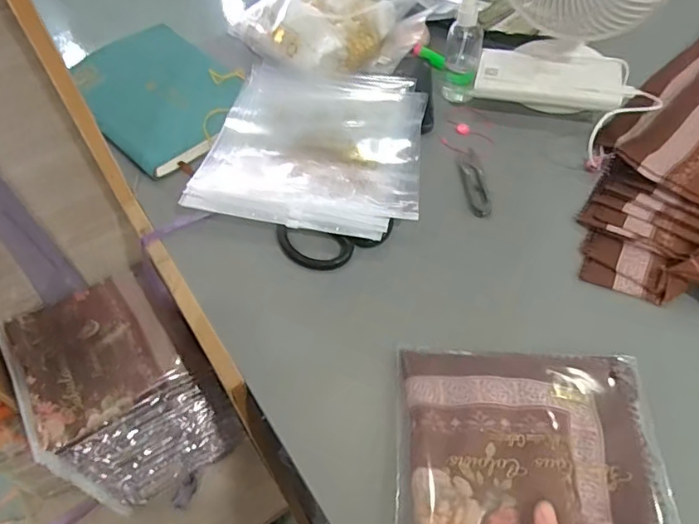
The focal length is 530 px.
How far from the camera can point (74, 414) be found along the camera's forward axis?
1.931 ft

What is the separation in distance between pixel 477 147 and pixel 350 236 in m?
0.200

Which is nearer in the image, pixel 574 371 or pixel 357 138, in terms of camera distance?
pixel 574 371

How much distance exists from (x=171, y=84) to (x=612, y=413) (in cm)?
62.0

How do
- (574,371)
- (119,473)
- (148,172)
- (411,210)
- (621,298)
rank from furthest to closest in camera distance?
1. (119,473)
2. (148,172)
3. (411,210)
4. (621,298)
5. (574,371)

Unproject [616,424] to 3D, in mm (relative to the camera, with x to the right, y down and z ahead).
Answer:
(198, 121, 390)

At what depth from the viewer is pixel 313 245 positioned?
52.7 cm

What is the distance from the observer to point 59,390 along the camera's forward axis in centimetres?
60.1

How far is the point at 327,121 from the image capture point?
62.0 centimetres

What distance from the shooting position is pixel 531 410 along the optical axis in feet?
1.299

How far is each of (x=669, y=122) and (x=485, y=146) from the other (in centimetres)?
20.2

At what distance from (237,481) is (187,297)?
39.6cm

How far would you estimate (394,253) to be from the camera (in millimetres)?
516

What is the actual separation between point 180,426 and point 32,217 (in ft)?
1.030

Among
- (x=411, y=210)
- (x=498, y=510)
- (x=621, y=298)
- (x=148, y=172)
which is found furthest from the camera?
(x=148, y=172)

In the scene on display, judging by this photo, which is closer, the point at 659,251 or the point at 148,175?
the point at 659,251

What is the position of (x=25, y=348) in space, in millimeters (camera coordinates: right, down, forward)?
(-387, 103, 627)

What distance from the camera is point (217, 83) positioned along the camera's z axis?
670 mm

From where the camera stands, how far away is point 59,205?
0.601m

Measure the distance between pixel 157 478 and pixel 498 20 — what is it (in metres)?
0.782

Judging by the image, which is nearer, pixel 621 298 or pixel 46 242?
pixel 621 298

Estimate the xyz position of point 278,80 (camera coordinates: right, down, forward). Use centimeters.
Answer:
(-9.0, -23.1, 66.6)

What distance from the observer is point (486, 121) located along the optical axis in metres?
0.640
